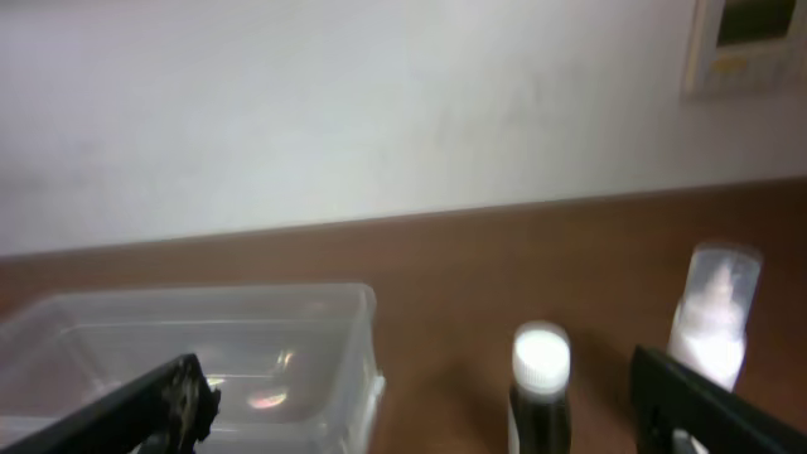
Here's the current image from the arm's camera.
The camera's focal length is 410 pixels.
Would the small dark bottle at pixel column 542, row 358 have to move rightward in the picture to reach its centre?
Options: yes | no
no
Is a left pan the correct fix for the container at pixel column 279, row 338 being off-centre?
Options: no | yes
yes
If I add a logo on one half, which half makes it overlap the small dark bottle at pixel column 542, row 358, right or left?
Options: right | left
right
